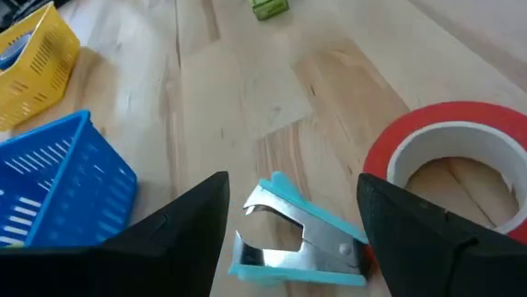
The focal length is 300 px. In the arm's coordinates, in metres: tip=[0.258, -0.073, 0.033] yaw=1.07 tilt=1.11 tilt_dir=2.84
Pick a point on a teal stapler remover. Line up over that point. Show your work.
Teal stapler remover: at (329, 247)
Where the gripper would land: (315, 219)
Gap right in the image ~ 0.004 m
Gap up in the image ~ -0.011 m
Image right, in the arm's axes = (cos(yaw), sin(yaw)) = (cos(1.07), sin(1.07)) = (0.480, 0.877)
Image up, in the arm's axes = (-sin(yaw), cos(yaw)) = (-0.877, 0.480)
Move = gap right * image right + gap up * image up = 0.004 * (0.480, 0.877) + (-0.011) * (-0.877, 0.480) = (0.012, -0.002) m
Target = tip + move = (0.258, -0.073) + (0.012, -0.002) = (0.270, -0.075) m
Length of the move = sqrt(0.012**2 + (-0.002)**2) = 0.012 m
Lined up to begin with (within 0.02 m)? 0.012 < 0.02, so yes
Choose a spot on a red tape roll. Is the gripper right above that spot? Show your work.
Red tape roll: at (457, 164)
Where the gripper would land: (315, 219)
Gap right in the image ~ 0.067 m
Gap up in the image ~ 0.022 m
Image right, in the arm's axes = (cos(yaw), sin(yaw)) = (cos(1.07), sin(1.07)) = (0.480, 0.877)
Image up, in the arm's axes = (-sin(yaw), cos(yaw)) = (-0.877, 0.480)
Move = gap right * image right + gap up * image up = 0.067 * (0.480, 0.877) + 0.022 * (-0.877, 0.480) = (0.013, 0.069) m
Target = tip + move = (0.258, -0.073) + (0.013, 0.069) = (0.271, -0.004) m
Length of the move = sqrt(0.013**2 + 0.069**2) = 0.070 m
Lined up (within 0.02 m)? 0.070 >= 0.02, so no
